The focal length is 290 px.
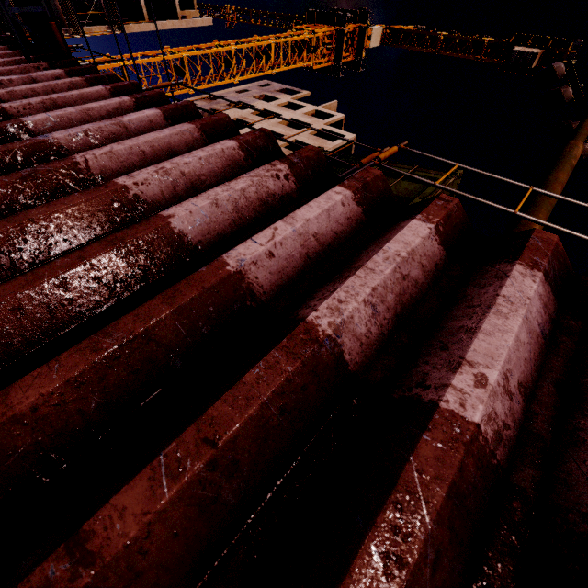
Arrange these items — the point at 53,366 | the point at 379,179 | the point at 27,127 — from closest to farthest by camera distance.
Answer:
the point at 53,366
the point at 379,179
the point at 27,127

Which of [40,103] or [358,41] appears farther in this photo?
[358,41]

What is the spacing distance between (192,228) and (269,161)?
1066 millimetres

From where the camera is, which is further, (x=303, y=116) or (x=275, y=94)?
(x=275, y=94)

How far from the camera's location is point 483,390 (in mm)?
912

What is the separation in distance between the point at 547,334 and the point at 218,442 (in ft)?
4.36

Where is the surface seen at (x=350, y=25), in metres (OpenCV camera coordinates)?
(6.62, -31.48, 34.44)

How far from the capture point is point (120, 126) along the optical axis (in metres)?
2.38

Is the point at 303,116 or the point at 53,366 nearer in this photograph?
the point at 53,366

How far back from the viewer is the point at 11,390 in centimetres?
88

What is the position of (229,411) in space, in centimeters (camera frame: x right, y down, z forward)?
(-19, 34, 85)

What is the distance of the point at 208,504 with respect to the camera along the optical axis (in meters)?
0.75

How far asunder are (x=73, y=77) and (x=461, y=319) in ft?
14.6

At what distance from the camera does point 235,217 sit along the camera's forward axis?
1669mm

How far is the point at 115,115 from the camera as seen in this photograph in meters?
2.69

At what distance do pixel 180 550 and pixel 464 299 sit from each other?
4.28 feet

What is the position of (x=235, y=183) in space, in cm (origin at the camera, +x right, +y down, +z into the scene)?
(-35, -66, 174)

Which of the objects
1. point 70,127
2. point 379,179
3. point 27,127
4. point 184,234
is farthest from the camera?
point 70,127

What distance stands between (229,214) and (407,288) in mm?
1023

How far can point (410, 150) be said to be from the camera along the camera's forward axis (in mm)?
2895

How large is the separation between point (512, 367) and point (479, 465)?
0.37 m

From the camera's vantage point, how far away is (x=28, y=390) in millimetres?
875

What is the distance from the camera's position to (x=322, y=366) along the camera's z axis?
100 centimetres
